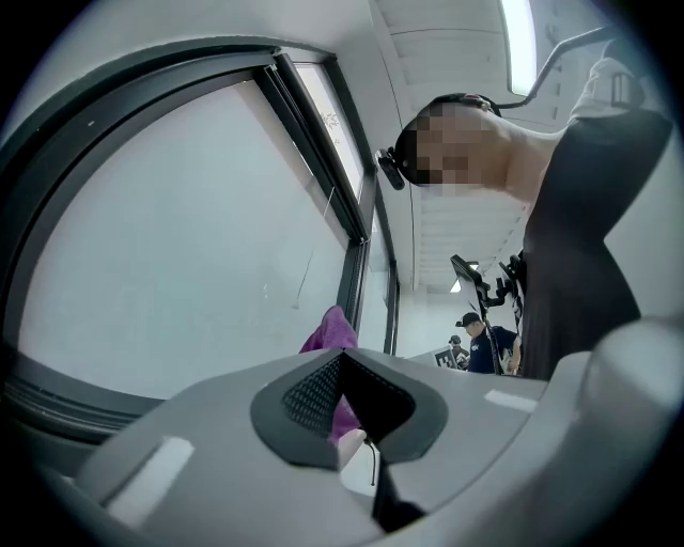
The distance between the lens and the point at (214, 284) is 27.3 cm.
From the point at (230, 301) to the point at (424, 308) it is 398.3 cm.
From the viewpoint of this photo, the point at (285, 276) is 47.2 cm away.
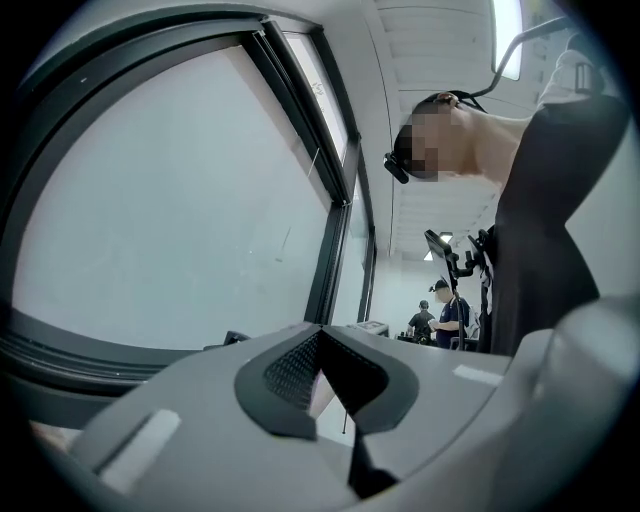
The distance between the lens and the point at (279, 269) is 51.7 cm.
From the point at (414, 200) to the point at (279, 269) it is 246.1 cm.
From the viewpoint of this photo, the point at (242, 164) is 32.7 cm away.
